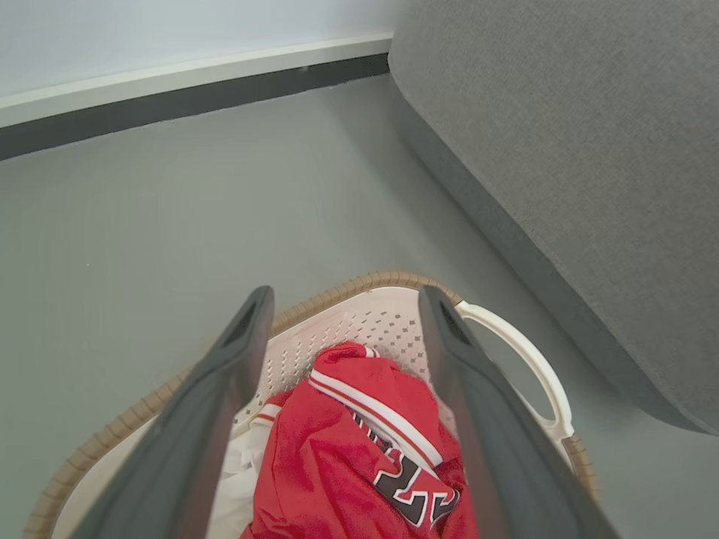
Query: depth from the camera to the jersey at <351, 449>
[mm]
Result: 268 millimeters.
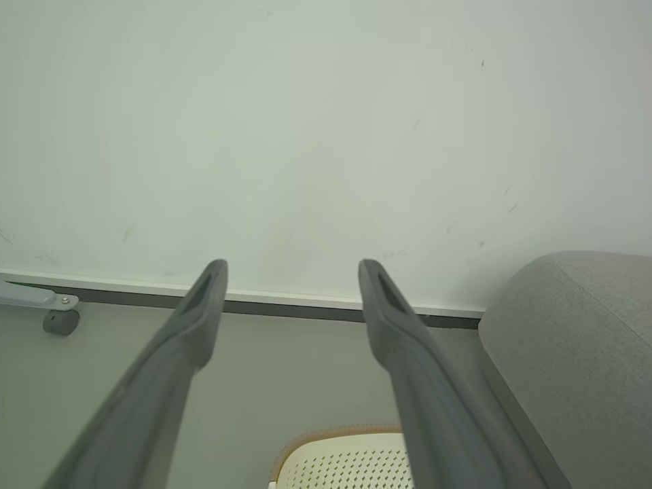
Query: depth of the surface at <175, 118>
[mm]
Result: 524 millimeters.
